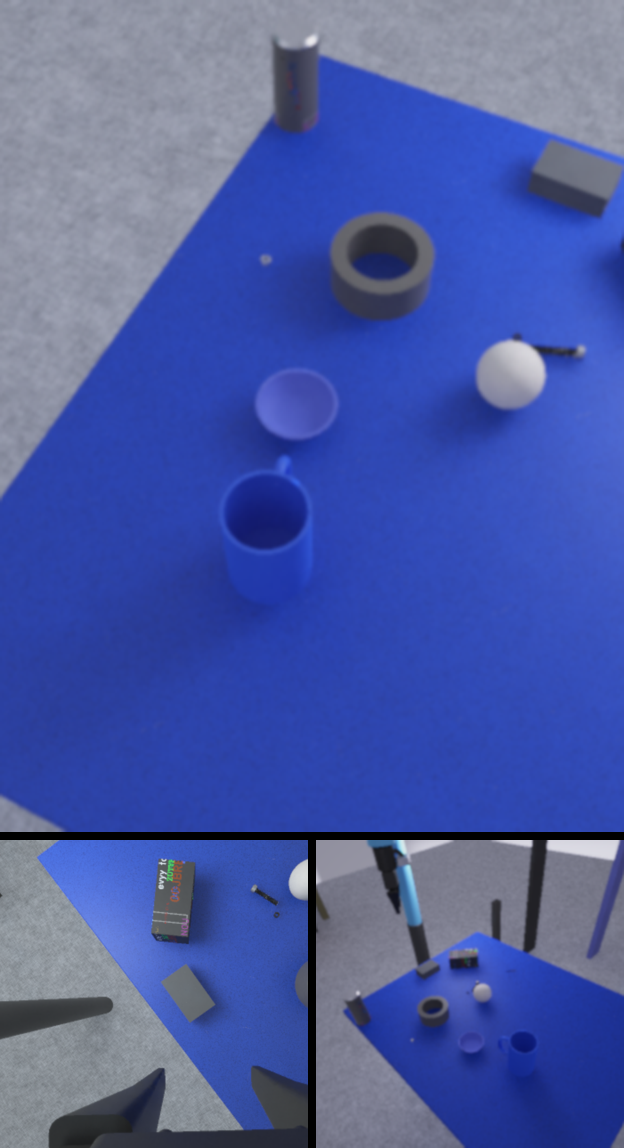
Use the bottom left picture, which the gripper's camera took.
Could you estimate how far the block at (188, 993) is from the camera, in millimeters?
approx. 403 millimeters
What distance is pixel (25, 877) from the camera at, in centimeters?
approx. 132.8 centimeters
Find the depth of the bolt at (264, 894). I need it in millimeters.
approx. 399 millimeters
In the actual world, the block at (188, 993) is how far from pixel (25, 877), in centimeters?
approx. 131.7 centimeters
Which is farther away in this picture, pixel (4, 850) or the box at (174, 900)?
pixel (4, 850)
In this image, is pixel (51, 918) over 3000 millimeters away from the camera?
no
